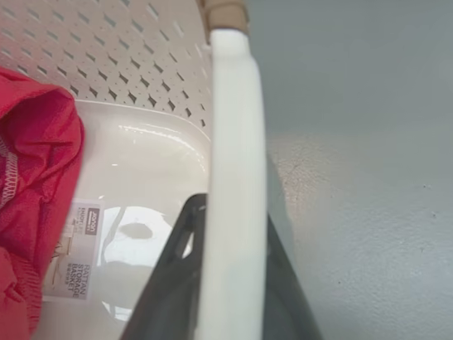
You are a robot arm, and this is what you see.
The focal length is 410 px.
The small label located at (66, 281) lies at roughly 221 mm from the camera.
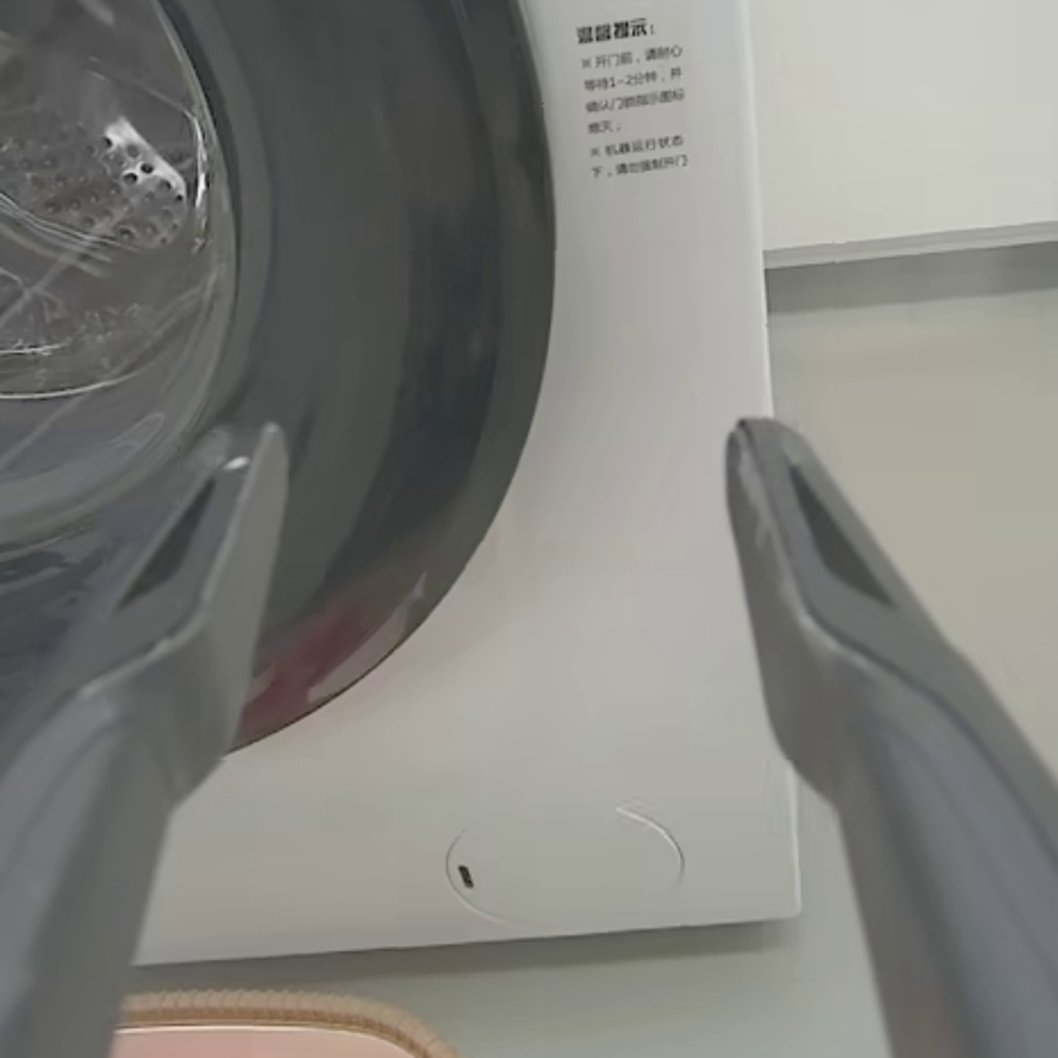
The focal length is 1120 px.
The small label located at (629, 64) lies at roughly 336 mm from the camera.
